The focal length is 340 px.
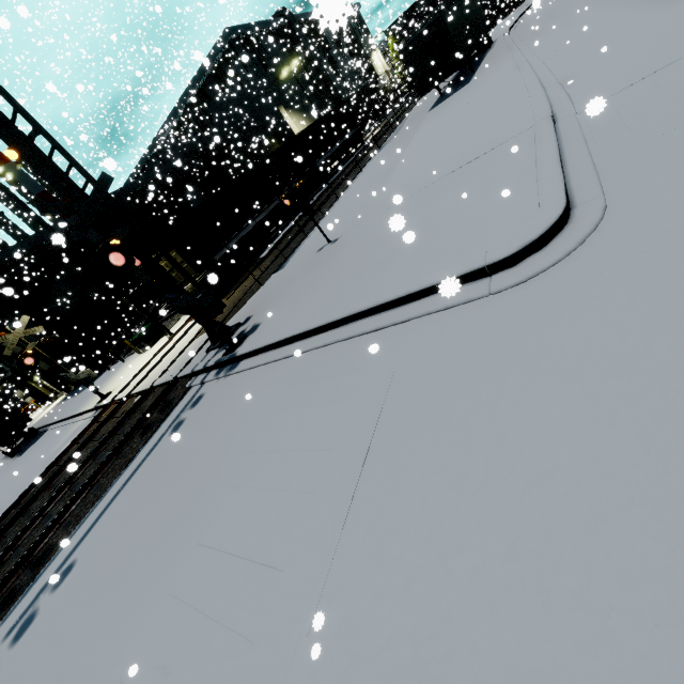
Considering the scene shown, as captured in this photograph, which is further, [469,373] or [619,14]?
[619,14]

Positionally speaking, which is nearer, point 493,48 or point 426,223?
point 426,223

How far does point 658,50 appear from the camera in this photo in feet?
23.7

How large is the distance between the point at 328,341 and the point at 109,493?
657 centimetres

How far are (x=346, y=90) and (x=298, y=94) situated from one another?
13.5 meters

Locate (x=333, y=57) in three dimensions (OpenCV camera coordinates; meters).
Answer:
(-1.16, -41.04, 49.28)

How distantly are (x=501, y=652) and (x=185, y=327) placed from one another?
61.8 feet

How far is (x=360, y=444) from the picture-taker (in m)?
4.15

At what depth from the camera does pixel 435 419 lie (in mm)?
3723

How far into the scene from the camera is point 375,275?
7082mm

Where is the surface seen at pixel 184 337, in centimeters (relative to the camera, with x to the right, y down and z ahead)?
(-745, -23, 1616)

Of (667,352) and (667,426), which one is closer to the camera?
(667,426)

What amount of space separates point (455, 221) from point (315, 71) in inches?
2048

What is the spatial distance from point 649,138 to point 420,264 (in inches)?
147

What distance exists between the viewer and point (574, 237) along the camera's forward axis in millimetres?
4379

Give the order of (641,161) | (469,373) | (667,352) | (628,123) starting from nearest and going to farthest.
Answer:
(667,352) < (469,373) < (641,161) < (628,123)

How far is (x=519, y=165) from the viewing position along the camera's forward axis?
261 inches

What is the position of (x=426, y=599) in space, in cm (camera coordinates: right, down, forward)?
(63, 191, 254)

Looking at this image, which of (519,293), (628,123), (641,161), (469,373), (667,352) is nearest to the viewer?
(667,352)

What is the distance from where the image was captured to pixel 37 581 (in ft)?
23.0

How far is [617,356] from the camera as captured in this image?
9.82 ft

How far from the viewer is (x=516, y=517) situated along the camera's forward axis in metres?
2.57

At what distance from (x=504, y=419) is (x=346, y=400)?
7.53 feet
